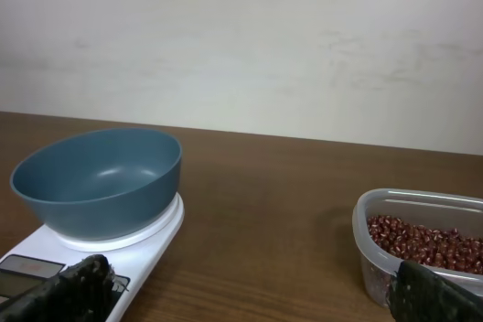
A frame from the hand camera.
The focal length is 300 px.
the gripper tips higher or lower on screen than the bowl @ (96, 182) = lower
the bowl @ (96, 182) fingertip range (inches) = 14.1
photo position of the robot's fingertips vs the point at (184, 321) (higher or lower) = higher
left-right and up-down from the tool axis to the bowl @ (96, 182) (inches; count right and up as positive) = [-8.3, -4.4]
